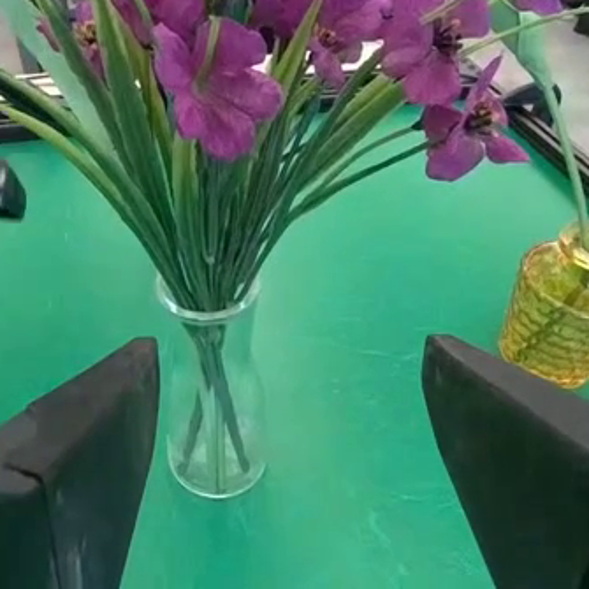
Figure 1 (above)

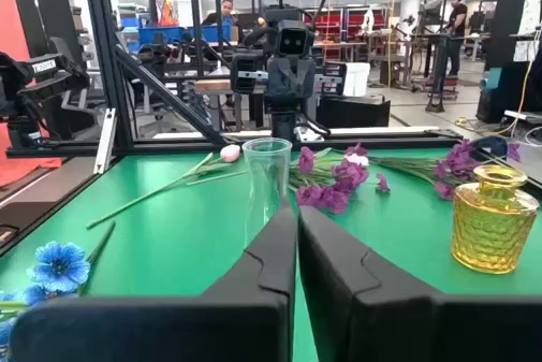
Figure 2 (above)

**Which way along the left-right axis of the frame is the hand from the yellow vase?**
left

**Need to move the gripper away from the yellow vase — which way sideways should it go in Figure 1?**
left

